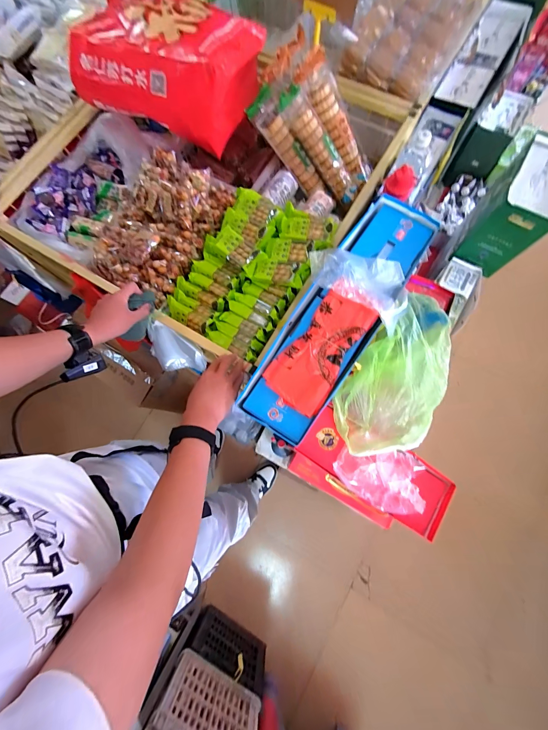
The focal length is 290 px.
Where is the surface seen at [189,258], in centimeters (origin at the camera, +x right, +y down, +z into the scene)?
(-20.6, -26.0, 70.7)

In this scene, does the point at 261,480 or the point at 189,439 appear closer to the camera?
the point at 189,439

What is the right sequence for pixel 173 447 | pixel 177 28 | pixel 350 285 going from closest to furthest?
pixel 173 447 < pixel 350 285 < pixel 177 28

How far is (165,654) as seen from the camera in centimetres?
102.1

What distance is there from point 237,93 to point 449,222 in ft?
3.96

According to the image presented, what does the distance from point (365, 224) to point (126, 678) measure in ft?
2.43

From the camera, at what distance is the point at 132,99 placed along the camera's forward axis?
709mm

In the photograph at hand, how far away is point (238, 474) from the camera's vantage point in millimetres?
1325

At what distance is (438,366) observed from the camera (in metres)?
0.65

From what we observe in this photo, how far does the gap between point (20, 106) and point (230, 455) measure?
140.4 cm

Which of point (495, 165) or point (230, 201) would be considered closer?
point (230, 201)

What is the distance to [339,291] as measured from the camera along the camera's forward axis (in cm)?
54.7

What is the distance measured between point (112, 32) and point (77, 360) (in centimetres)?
77.6

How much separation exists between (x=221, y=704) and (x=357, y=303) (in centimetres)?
124.1

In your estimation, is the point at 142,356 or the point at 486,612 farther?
the point at 486,612

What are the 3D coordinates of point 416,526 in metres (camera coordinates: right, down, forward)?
(0.321, 0.365, 0.650)

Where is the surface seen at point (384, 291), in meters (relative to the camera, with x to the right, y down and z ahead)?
(0.219, -0.145, 0.571)

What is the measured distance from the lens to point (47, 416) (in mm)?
957

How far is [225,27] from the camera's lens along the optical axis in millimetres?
657

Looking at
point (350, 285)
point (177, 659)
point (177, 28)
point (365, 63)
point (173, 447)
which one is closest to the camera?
point (173, 447)

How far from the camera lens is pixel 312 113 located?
0.73 m

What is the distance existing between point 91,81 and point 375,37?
30.26 inches

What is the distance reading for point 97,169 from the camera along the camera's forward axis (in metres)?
0.85
